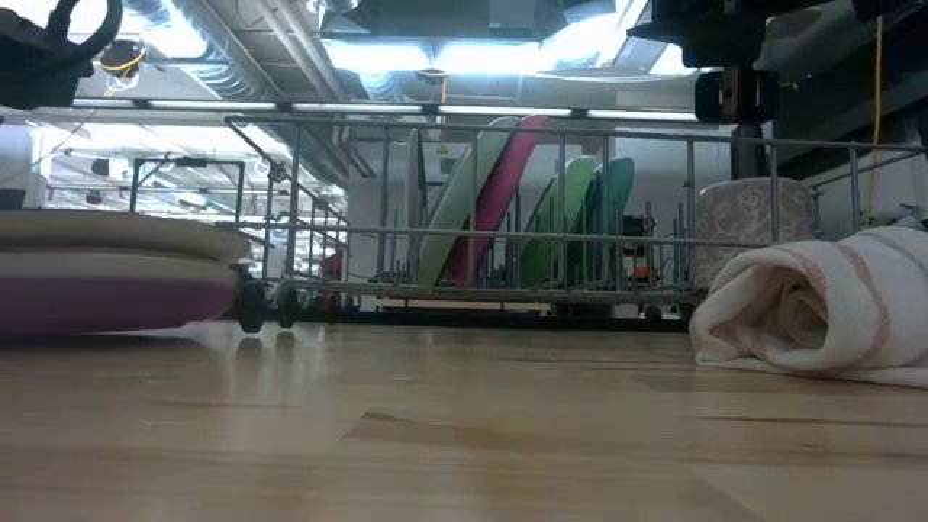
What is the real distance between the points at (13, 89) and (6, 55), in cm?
1.4
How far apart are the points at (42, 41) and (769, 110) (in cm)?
40.3
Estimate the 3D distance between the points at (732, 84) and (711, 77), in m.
0.030
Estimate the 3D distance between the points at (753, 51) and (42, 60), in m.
0.376
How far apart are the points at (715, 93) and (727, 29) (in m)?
0.075
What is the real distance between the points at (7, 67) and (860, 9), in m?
0.516
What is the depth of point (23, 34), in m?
0.221
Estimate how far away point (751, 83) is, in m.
0.319
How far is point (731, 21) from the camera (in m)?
0.277
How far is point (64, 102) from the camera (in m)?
0.246
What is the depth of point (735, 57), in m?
0.295
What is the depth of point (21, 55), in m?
0.210
